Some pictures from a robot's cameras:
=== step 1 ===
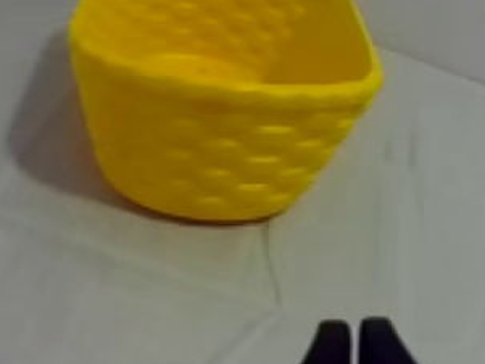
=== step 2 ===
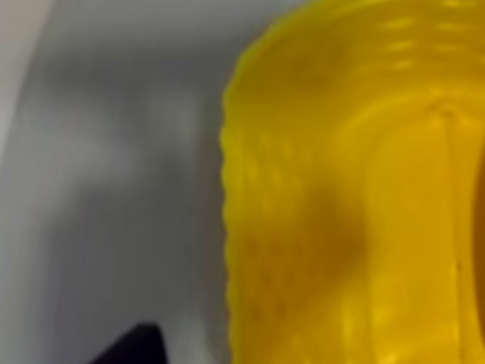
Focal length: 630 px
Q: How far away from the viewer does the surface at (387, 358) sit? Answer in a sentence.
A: The depth of the surface at (387, 358) is 0.300 metres.
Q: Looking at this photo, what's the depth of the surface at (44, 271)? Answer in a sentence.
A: From the viewpoint of this photo, the surface at (44, 271) is 0.399 metres away.
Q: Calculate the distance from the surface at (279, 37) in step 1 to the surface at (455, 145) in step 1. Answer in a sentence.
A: The straight-line distance between the surface at (279, 37) in step 1 and the surface at (455, 145) in step 1 is 0.203 metres.
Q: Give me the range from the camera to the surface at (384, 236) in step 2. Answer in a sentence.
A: The camera is separated from the surface at (384, 236) in step 2 by 0.314 metres.
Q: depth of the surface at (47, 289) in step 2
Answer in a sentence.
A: The range from the camera to the surface at (47, 289) in step 2 is 0.397 metres.
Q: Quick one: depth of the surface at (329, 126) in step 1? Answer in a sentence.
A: Along the camera's viewing axis, the surface at (329, 126) in step 1 is 0.386 metres out.
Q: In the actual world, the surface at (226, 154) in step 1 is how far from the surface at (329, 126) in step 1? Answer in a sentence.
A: distance from the surface at (226, 154) in step 1 to the surface at (329, 126) in step 1 is roughly 0.066 metres
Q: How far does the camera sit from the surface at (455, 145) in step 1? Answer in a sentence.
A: From where the picture was taken, the surface at (455, 145) in step 1 is about 0.591 metres away.
